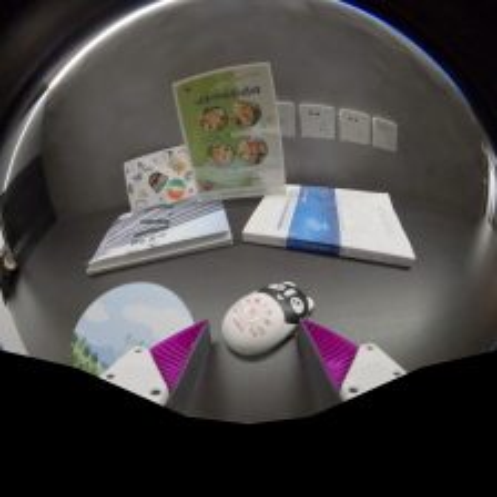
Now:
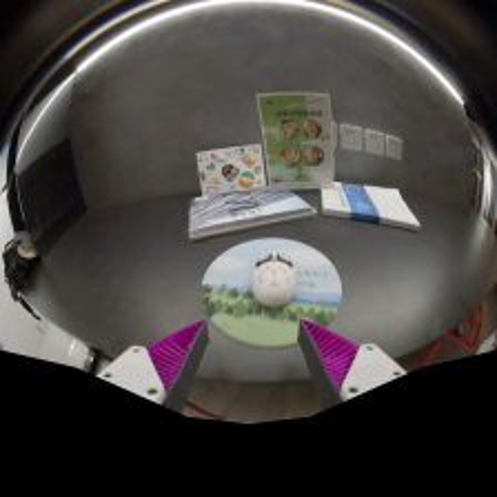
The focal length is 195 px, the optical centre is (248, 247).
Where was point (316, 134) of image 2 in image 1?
[252, 120]
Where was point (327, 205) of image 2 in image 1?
[250, 226]
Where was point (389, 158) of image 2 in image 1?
[377, 149]
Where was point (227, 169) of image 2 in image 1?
[154, 178]
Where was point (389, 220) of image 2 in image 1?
[357, 251]
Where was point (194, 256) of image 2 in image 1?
[83, 294]
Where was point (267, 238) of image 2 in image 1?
[148, 281]
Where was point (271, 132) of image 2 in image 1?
[192, 126]
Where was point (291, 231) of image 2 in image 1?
[182, 272]
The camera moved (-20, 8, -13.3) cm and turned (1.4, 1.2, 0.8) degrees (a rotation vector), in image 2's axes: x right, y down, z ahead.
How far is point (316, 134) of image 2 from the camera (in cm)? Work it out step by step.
In image 1: (252, 120)
Lens distortion: too large to triangulate
Estimated depth ≈ 47.3 cm
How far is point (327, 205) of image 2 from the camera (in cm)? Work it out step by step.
In image 1: (250, 226)
Lens distortion: too large to triangulate
Estimated depth ≈ 45.7 cm
